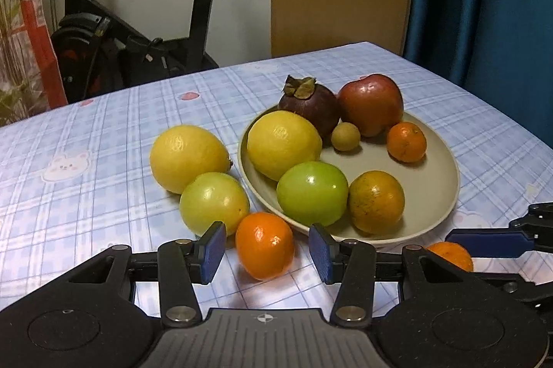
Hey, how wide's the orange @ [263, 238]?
35mm

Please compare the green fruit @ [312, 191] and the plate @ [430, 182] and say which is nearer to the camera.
The green fruit

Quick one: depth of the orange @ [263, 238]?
165mm

